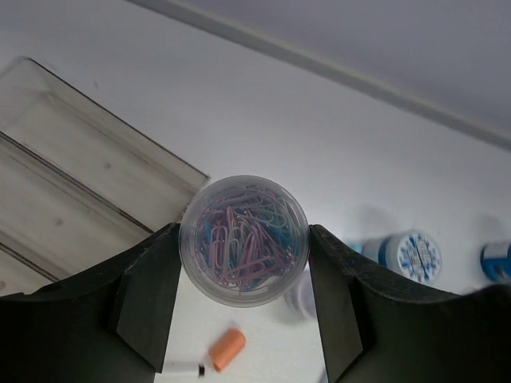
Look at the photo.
Question: narrower than 59 mm, the orange cap at x=229, y=346? (Y/N)
Answer: Y

Question: depth of the orange cap at x=229, y=346
Answer: 330 mm

Question: What's the biggest dimension of the orange cap at x=229, y=346?
Answer: 41 mm

